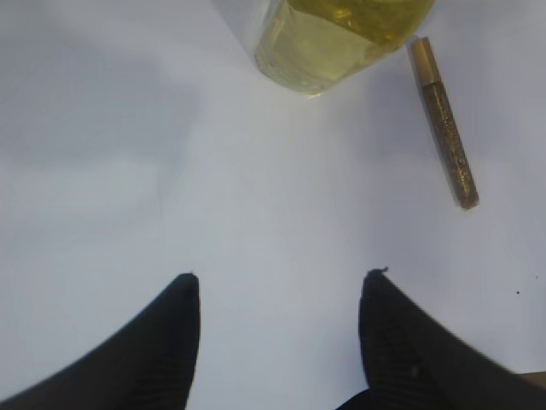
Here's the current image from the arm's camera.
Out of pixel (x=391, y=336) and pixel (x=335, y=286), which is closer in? Pixel (x=391, y=336)
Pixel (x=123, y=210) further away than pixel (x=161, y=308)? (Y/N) Y
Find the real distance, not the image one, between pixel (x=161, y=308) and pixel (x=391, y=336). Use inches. 2.0 inches
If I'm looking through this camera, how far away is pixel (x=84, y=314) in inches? 10.8 inches
